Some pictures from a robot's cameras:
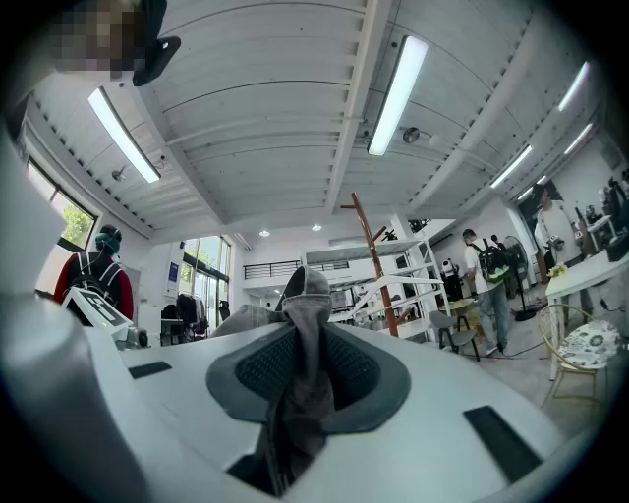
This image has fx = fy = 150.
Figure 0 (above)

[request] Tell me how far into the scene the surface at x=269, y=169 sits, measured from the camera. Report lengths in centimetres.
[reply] Roughly 183 cm
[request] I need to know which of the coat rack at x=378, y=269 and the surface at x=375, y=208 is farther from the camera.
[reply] The surface at x=375, y=208
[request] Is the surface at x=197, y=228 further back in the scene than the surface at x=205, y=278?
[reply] Nope
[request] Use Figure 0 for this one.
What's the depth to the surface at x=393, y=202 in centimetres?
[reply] Roughly 289 cm
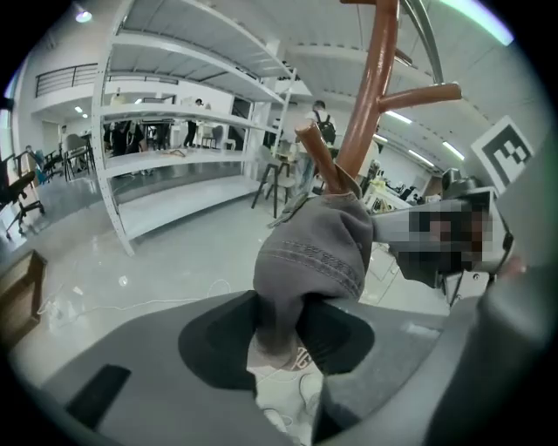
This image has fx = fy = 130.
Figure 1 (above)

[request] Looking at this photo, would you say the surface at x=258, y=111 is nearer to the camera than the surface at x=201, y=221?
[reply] Nope
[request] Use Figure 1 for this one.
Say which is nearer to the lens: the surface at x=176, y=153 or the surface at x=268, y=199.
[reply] The surface at x=176, y=153
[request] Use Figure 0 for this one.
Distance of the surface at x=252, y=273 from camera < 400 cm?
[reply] Nope
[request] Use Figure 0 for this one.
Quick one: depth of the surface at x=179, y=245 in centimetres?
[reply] Roughly 337 cm
